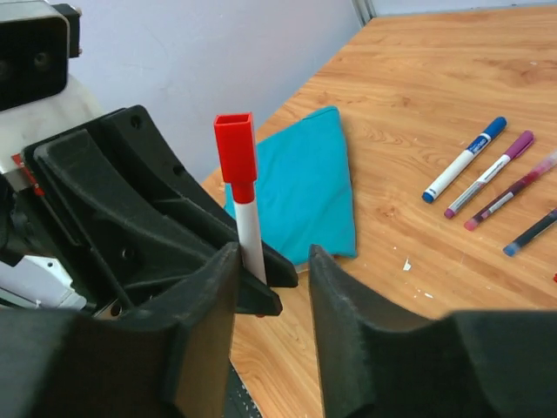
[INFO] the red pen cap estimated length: 34mm.
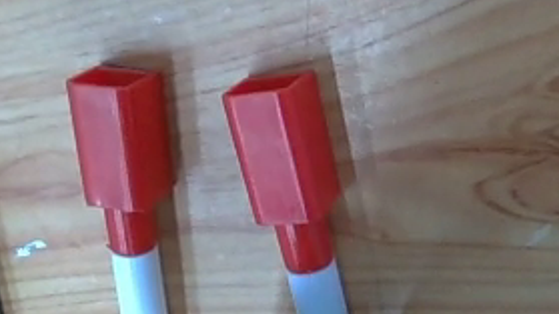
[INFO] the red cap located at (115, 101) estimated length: 35mm.
